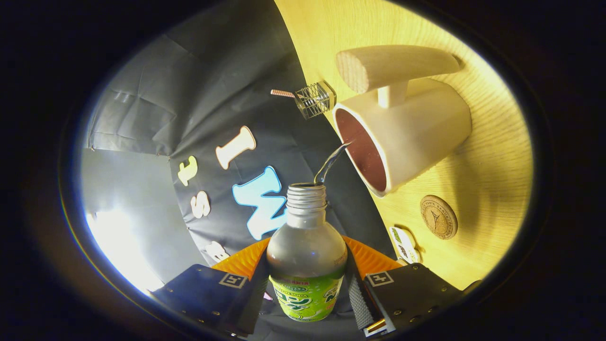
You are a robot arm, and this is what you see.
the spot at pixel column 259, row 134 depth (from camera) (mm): 787
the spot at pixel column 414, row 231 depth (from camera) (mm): 282
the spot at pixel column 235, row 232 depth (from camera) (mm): 789
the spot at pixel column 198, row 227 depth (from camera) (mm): 895
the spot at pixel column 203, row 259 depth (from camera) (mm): 940
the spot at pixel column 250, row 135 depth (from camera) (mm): 802
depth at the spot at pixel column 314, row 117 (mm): 714
